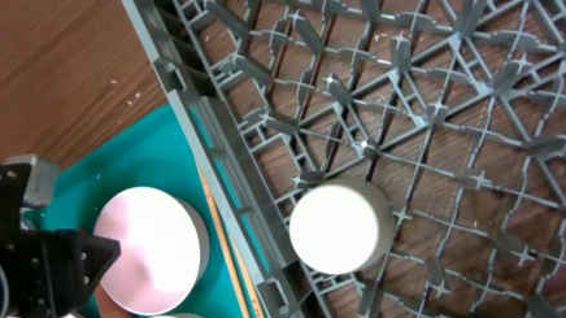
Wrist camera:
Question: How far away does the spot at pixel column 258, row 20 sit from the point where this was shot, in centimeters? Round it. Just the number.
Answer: 41

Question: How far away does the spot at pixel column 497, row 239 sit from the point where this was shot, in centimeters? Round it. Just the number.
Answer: 33

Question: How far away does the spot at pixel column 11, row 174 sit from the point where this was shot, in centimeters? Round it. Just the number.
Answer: 31

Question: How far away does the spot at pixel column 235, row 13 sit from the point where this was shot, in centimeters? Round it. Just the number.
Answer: 41

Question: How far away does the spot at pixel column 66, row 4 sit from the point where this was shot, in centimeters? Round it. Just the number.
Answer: 48

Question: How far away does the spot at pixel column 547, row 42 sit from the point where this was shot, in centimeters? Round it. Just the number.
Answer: 34

